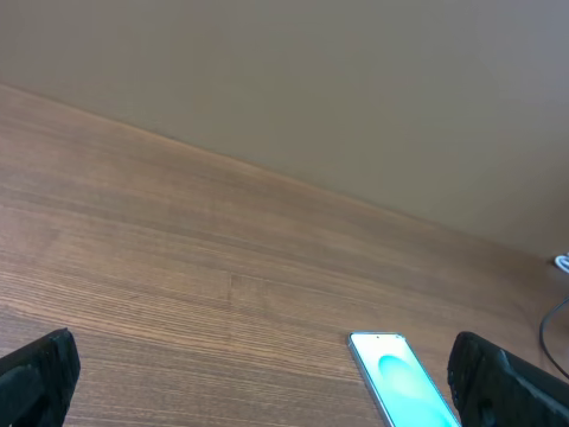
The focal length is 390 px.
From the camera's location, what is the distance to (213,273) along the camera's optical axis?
1.234ft

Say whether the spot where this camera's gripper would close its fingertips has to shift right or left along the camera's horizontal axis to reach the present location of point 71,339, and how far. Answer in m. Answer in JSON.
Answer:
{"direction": "left", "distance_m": 0.047}

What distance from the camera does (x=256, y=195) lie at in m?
0.548

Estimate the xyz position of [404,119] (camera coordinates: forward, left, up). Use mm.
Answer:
(619, -191, 150)

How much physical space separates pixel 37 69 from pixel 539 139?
0.795 m

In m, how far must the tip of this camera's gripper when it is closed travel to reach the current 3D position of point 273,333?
0.258

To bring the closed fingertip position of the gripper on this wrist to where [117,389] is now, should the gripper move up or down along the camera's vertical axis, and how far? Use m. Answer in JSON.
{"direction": "down", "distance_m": 0.081}

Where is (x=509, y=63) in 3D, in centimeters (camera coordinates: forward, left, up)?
(59.0, -33.9, 22.7)

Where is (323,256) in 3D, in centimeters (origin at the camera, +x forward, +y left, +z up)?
(48.3, -4.8, -5.4)

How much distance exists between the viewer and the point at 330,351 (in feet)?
1.153

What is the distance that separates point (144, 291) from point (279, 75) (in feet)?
1.221

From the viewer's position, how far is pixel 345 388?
1.060 ft

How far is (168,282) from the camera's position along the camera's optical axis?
0.341 m

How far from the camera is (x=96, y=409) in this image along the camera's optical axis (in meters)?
0.229

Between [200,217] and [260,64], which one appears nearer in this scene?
[200,217]

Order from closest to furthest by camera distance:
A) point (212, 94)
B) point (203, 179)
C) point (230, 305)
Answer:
1. point (230, 305)
2. point (203, 179)
3. point (212, 94)

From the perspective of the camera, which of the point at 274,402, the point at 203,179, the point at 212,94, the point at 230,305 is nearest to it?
the point at 274,402

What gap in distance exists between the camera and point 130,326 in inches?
11.29

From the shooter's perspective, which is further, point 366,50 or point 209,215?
point 366,50

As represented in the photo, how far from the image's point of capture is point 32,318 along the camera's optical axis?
25.9 cm

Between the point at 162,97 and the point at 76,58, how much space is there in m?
0.122

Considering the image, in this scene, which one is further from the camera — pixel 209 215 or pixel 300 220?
pixel 300 220

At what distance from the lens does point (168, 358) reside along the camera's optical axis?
27.8 centimetres

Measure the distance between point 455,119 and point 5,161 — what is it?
62.5 centimetres

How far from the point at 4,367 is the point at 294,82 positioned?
0.547 metres

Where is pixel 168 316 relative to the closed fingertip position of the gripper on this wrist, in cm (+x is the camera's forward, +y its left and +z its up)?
(21.5, 9.0, -5.0)

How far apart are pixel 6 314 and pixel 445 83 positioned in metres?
0.615
